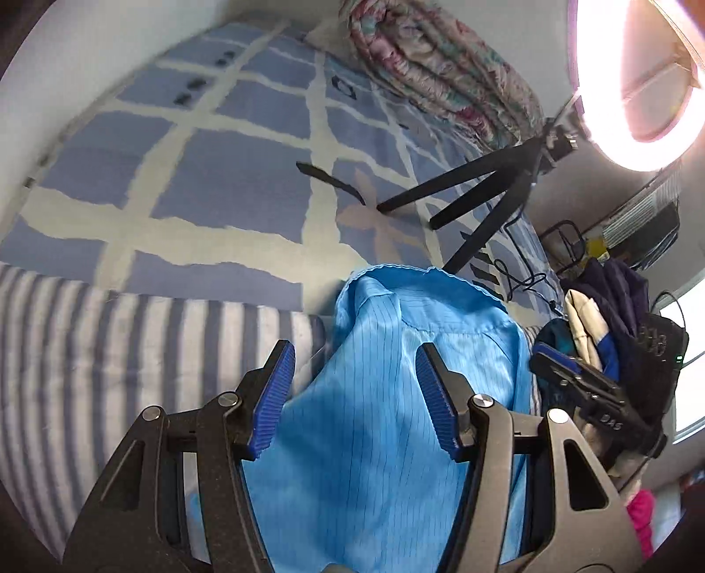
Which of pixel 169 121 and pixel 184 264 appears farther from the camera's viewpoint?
pixel 169 121

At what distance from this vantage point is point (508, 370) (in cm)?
20.0

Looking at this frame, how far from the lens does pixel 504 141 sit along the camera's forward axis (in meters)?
0.738

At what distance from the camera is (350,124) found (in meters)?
0.353

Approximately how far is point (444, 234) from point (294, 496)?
333 millimetres

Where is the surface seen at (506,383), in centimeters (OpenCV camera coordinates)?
(13.2, 8.9, 19.4)

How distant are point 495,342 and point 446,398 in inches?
6.55

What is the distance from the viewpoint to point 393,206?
11.05 inches

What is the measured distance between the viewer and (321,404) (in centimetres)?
12.7

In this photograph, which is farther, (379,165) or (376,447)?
(379,165)

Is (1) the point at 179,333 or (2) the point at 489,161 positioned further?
(2) the point at 489,161

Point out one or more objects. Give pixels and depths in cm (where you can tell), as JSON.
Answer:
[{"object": "glossy light-blue pinstriped garment", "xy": [384, 419], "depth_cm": 13.6}, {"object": "black tripod", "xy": [476, 194], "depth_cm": 25.6}, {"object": "blue-checked bedsheet", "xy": [229, 176], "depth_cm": 20.1}, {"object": "glowing ring light", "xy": [639, 75]}, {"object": "grey-and-white striped cushion", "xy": [110, 353]}]

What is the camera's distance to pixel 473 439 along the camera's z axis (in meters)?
0.062

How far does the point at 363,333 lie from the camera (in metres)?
0.144

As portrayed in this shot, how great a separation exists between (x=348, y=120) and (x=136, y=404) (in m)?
0.420

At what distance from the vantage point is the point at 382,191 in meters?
0.303

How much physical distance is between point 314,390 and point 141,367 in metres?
0.095

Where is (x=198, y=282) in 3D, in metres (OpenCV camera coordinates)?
(-0.092, 0.002, 0.142)
